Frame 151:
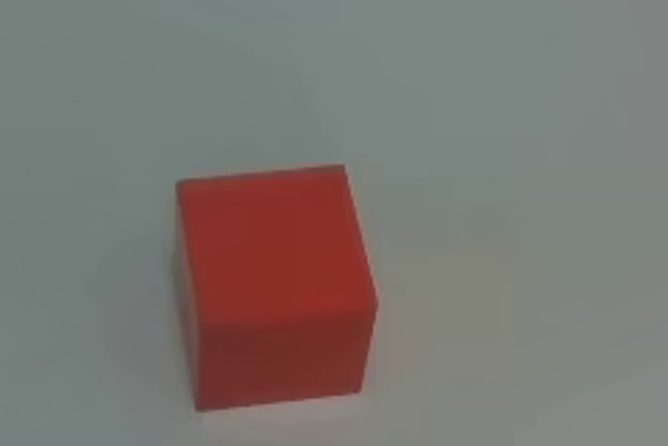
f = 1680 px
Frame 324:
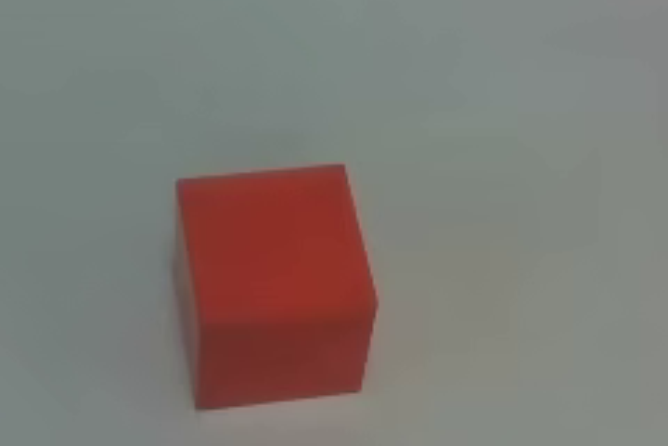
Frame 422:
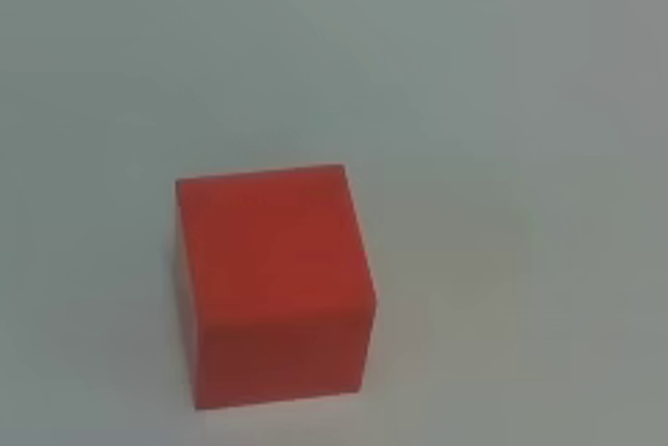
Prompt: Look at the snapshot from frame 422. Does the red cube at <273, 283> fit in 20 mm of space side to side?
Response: No.

